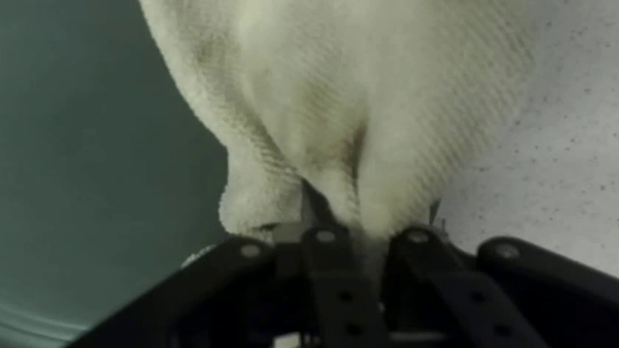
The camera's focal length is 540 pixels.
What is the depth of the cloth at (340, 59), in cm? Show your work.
Physical size: about 10.1 cm
Edge pixels: (164, 59), (534, 59)
Apparent size = 534 - 164 = 370 px
Distance from the camera = focal length * physical size / apparent size = 540 * 10.1 / 370 = 14.7 cm
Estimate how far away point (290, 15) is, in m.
0.16
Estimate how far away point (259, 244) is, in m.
0.12
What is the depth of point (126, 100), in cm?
20.2
